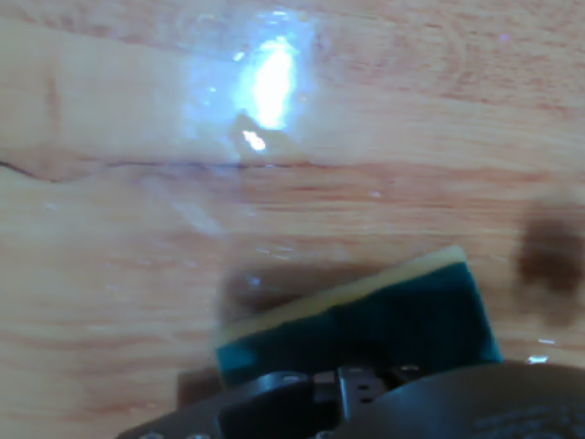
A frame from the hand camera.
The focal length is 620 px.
Quick one: depth of point (563, 134), in mm? -> approx. 238 mm
Quick one: depth of point (384, 330), in mm? -> approx. 211 mm
Quick one: depth of point (224, 294), in mm? -> approx. 234 mm
Quick one: depth of point (55, 335), in mm? -> approx. 231 mm
Quick one: depth of point (126, 107), in mm? -> approx. 227 mm
Quick one: depth of point (10, 331), in mm? -> approx. 229 mm
Quick one: depth of point (323, 293), in mm? -> approx. 236 mm
Distance from point (323, 293) to point (55, 335), in mm? -> approx. 103 mm
